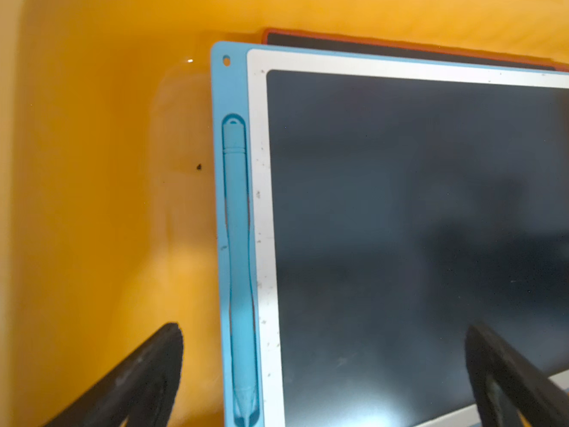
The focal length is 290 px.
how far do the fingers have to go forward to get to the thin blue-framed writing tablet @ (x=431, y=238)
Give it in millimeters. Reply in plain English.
For the fingertips to be even with the thin blue-framed writing tablet @ (x=431, y=238), the arm must advance 62mm.
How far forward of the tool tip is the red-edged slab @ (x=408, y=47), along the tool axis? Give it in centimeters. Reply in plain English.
The remaining forward travel before the fingers are even with the red-edged slab @ (x=408, y=47) is 12.8cm.
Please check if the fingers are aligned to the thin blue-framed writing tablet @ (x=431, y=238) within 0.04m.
No.
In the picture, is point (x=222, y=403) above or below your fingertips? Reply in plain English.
Point (x=222, y=403) appears below the fingertips in the picture.
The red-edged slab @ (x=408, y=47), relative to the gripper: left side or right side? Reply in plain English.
Aligning the TCP with the red-edged slab @ (x=408, y=47) requires a shift to the right.
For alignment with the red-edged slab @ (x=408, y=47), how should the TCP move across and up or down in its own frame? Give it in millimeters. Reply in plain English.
Aligning the claw with the red-edged slab @ (x=408, y=47) in the tool frame takes 50mm to the right and 75mm up.
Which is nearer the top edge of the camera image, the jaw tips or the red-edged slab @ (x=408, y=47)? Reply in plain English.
The red-edged slab @ (x=408, y=47) is closer to the top edge than the jaw tips.
